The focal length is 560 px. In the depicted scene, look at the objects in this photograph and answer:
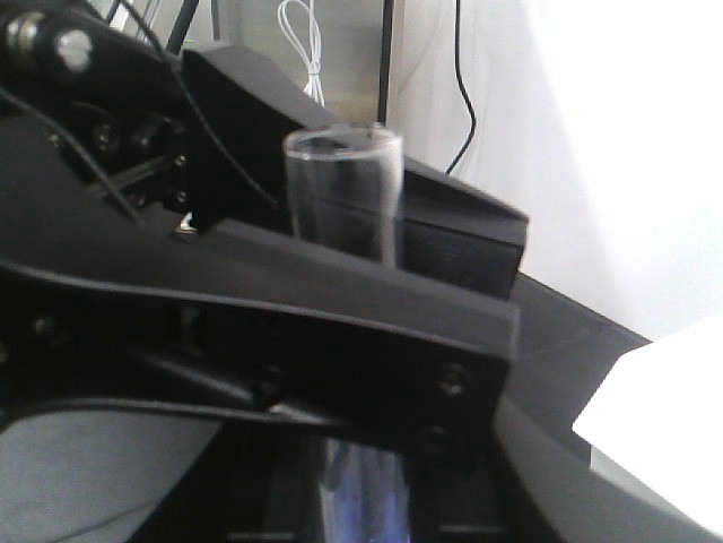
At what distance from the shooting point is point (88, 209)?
0.077m

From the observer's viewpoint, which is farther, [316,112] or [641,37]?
[641,37]

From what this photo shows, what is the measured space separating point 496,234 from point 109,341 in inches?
3.27

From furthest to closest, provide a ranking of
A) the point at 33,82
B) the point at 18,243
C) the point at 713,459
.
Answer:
1. the point at 713,459
2. the point at 33,82
3. the point at 18,243

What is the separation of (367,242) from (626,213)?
0.703 metres

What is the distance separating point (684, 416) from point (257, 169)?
15.93 inches

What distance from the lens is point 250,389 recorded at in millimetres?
74

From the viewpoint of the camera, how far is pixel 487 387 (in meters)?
0.071

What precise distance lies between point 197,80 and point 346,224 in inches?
2.75

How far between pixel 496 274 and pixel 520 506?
2.36 inches

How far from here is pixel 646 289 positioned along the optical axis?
70.2 centimetres

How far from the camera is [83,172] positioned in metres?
0.123

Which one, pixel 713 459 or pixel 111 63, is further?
pixel 713 459

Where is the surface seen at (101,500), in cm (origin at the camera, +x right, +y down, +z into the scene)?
(-22.2, 20.8, 47.5)

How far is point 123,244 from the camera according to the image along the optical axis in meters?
0.072

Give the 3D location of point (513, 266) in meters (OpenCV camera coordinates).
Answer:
(0.033, 0.002, 0.123)

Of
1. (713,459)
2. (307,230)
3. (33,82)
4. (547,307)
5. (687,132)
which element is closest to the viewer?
(307,230)

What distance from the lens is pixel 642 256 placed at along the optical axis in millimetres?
701

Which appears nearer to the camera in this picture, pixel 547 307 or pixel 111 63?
pixel 111 63

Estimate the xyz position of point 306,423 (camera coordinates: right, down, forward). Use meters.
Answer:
(-0.008, 0.023, 0.075)

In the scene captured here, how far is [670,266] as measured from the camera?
67.2 centimetres

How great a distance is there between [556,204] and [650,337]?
0.711 ft

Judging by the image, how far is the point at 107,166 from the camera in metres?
0.142
